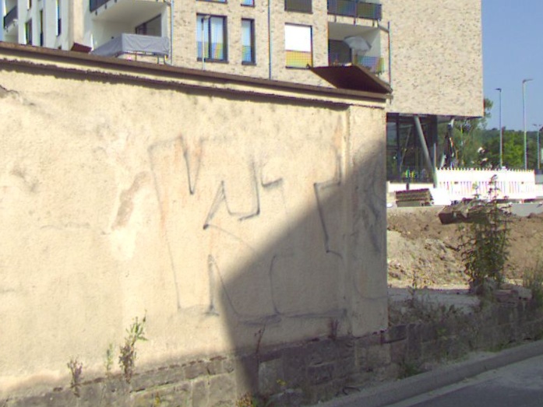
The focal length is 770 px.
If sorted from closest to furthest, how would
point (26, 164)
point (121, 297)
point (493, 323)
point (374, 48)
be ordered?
point (26, 164)
point (121, 297)
point (493, 323)
point (374, 48)

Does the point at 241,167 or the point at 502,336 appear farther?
the point at 502,336

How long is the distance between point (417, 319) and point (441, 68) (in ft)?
145

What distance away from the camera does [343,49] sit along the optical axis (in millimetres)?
50192

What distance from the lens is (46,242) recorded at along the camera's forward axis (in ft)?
15.4

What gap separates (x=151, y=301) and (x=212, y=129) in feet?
4.38

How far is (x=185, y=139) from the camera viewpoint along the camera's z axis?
18.4 ft

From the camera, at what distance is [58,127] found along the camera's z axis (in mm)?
4788

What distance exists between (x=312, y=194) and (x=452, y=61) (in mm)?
45765

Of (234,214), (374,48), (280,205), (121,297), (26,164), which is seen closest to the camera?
(26,164)

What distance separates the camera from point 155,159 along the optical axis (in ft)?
17.7

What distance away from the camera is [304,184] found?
21.7ft

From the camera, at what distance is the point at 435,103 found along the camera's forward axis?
49.5m

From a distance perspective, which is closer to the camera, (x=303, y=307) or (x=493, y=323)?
(x=303, y=307)

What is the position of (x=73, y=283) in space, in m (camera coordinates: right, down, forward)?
(-1.27, 0.50, 4.85)

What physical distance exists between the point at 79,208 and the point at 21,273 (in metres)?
0.57

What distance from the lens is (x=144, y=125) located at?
529 cm

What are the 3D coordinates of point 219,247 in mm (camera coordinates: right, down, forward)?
(-404, 316, 5854)

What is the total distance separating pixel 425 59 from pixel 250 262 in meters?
44.9

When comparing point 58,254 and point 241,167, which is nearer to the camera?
point 58,254

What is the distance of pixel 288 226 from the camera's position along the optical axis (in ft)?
21.2

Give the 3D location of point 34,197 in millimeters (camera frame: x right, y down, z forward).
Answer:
(-1466, -36, 4639)

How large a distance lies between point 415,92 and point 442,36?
13.7ft
